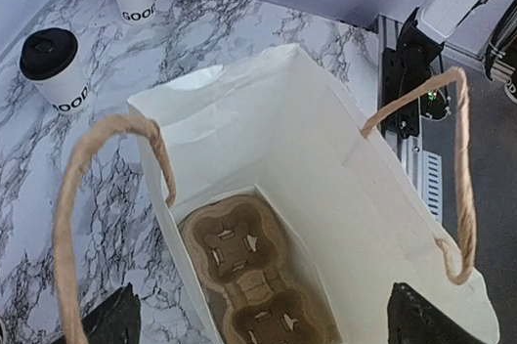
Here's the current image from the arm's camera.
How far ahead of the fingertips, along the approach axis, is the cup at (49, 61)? Estimated 30.4 cm.
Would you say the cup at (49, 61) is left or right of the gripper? Hmm, left.
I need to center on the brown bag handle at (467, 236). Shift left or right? Going by the photo, right.
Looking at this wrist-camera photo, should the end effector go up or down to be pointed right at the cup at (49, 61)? The answer is up.
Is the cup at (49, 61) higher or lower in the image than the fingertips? The cup at (49, 61) is higher in the image.
